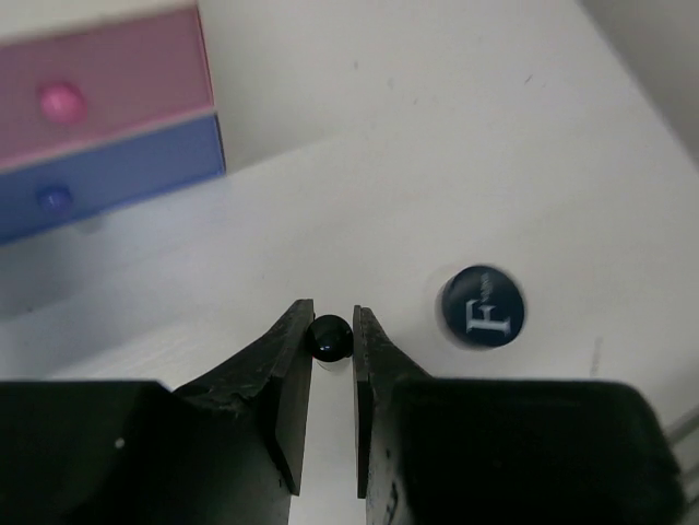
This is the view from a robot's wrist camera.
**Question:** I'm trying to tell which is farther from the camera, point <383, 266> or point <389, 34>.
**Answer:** Point <389, 34>.

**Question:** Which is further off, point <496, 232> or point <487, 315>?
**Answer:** Point <496, 232>.

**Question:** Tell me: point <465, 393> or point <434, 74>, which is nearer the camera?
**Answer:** Point <465, 393>.

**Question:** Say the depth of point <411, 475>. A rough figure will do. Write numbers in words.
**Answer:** Three centimetres.

